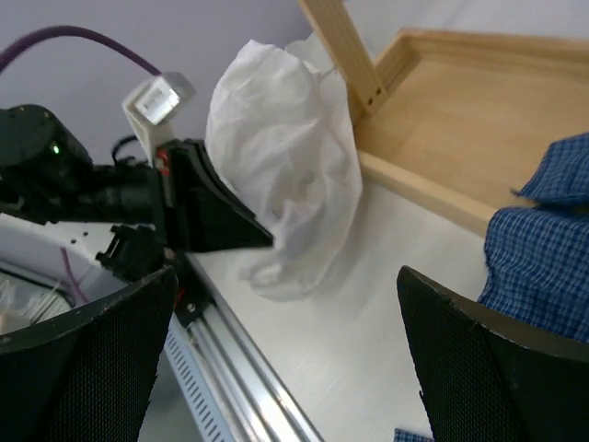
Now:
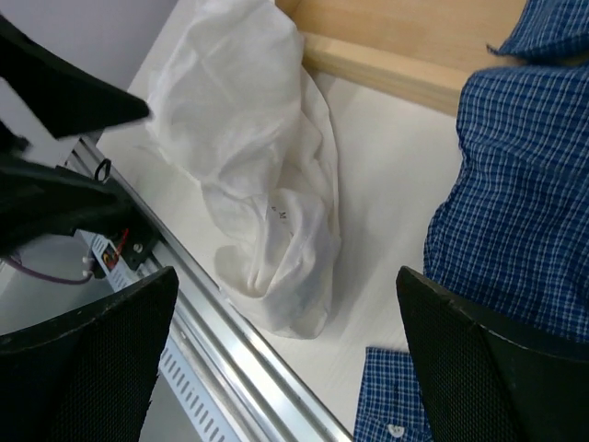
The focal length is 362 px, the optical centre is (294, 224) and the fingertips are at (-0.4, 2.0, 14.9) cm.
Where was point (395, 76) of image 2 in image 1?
[435, 200]
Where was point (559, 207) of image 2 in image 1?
[568, 327]
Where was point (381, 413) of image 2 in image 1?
out of view
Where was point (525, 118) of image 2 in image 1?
[539, 252]
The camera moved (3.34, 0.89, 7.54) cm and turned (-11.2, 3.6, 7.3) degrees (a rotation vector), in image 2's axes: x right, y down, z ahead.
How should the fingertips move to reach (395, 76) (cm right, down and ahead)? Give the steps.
Same point in image 1: (435, 200)
Lens distortion: small
Without the rotation = (435, 200) rotated by (11.2, -3.6, -7.3) degrees = (405, 112)
Shift in y = 112 - 76 = 36 px
Pixels from centre = 112 - 224 = -112 px
Depth = (focal length * move down - pixels from centre * move ahead) / shift = (362 * 0.89 - (-112) * 7.54) / 36 = (322.18 - (-844.48)) / 36 = 1166.66 / 36 = 32.4 cm
Right of the camera = (x - centre x) * depth / focal length = (395 - 294) * 32.4 / 362 = 9.0 cm
Down from the camera = (y - centre y) * depth / focal length = (76 - 224) * 32.4 / 362 = -13.2 cm
Offset = (right, down, depth) - fingertips = (9.0, -13.2, 32.4) - (-0.4, 2.0, 14.9) = (9.4, -15.2, 17.5) cm
Would the fingertips close on that exact spot? no
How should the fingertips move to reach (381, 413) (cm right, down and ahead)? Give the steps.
Same point in image 1: out of view, so can't triangulate
Depth by eye ~ 28.6 cm
Right of the camera ~ 7.0 cm
Down from the camera ~ 15.2 cm
Offset = (right, down, depth) - fingertips = (7.0, 15.2, 28.6) - (-0.4, 2.0, 14.9) = (7.4, 13.2, 13.7) cm
Would the fingertips close on that exact spot? no
